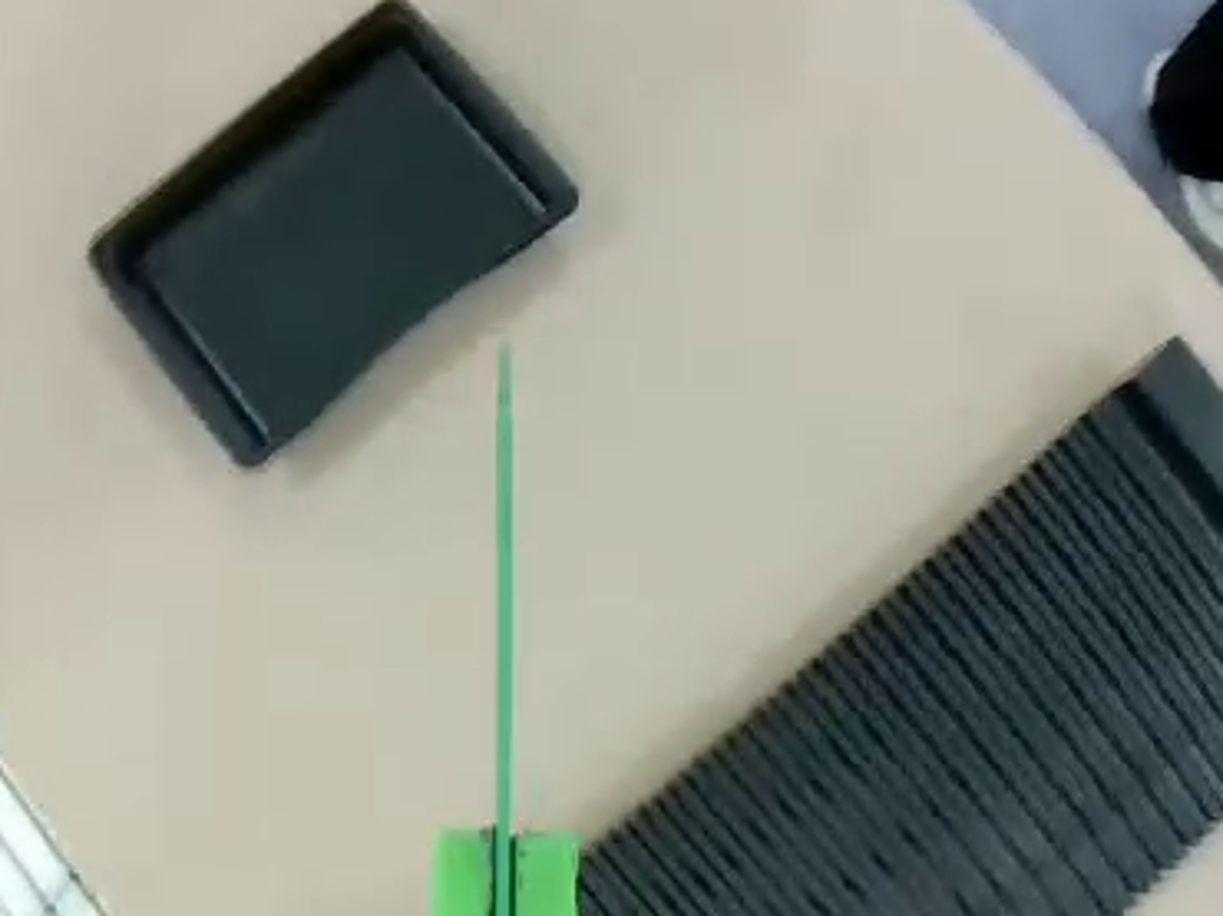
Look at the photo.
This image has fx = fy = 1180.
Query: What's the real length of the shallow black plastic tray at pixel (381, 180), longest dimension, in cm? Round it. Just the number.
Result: 19
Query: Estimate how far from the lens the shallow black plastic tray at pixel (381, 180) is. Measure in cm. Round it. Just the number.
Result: 53
